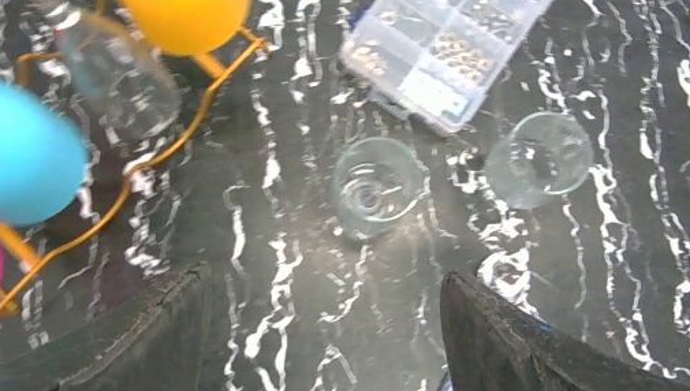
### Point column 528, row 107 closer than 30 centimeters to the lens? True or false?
False

